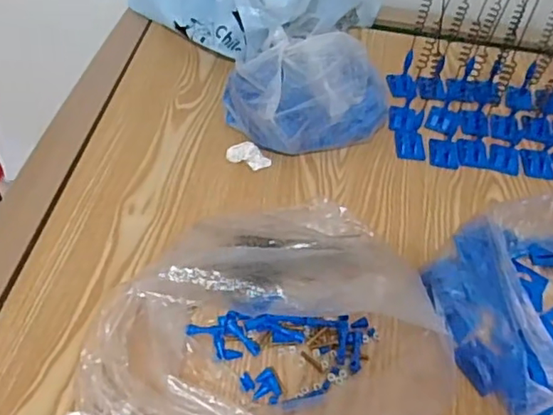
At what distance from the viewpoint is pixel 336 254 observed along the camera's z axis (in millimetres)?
506

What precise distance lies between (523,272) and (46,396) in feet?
1.574

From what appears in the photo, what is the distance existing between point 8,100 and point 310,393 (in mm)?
1074

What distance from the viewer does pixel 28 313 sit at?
21.09 inches

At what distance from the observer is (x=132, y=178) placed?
2.128 feet

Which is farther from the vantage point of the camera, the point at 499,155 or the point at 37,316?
the point at 499,155

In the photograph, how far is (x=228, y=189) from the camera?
0.649m

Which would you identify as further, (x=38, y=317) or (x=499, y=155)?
(x=499, y=155)

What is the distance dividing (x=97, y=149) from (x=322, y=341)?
1.139ft

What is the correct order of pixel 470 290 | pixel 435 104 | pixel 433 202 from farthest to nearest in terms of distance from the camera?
pixel 435 104, pixel 433 202, pixel 470 290

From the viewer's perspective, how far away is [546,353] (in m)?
0.541

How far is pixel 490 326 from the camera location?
0.564 meters

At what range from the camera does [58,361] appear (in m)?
0.511

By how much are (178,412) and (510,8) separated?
61.5cm

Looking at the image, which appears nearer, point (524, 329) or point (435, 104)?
point (524, 329)

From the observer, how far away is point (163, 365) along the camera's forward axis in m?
0.504

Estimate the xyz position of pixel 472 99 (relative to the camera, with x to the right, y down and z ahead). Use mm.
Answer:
(263, -146, 770)

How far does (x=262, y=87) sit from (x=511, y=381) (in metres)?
0.371

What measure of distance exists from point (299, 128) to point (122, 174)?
0.692ft

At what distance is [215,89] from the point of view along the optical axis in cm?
75.4

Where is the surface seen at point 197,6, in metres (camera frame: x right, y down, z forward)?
(-0.114, -0.290, 0.798)

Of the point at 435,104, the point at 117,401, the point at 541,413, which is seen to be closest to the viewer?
the point at 117,401

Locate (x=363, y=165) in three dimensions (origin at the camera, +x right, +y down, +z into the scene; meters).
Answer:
(0.105, -0.052, 0.697)
